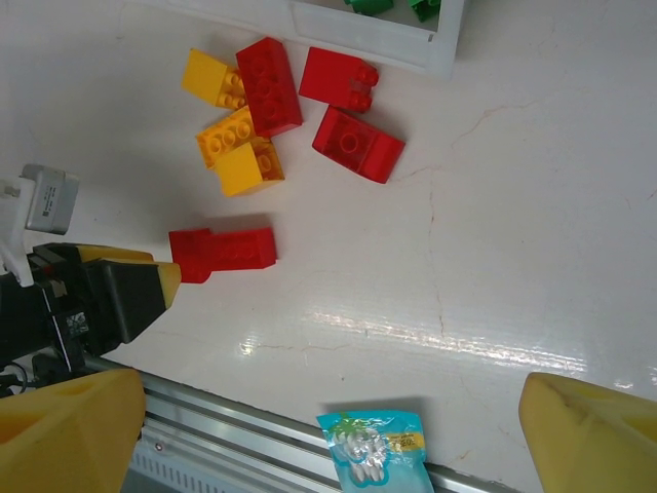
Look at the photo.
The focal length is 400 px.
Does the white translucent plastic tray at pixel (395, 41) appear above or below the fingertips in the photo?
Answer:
The white translucent plastic tray at pixel (395, 41) appears above the fingertips in the photo.
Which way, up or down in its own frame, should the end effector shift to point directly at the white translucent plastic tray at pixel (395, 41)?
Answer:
Go up.
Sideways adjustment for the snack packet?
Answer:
Something like 0.037 m to the right.
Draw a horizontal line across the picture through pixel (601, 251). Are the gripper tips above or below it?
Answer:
In the picture, the gripper tips are below pixel (601, 251).
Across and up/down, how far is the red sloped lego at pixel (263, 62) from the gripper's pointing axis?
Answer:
Shift 0.050 m to the left and 0.061 m up.
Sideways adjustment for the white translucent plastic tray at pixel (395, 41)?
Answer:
Something like 0.037 m to the right.
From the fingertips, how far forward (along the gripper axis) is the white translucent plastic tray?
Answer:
0.192 m forward.
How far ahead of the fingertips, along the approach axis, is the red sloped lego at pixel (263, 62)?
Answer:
Around 0.253 m to go.
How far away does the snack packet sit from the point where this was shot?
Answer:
I'd estimate 0.318 m.
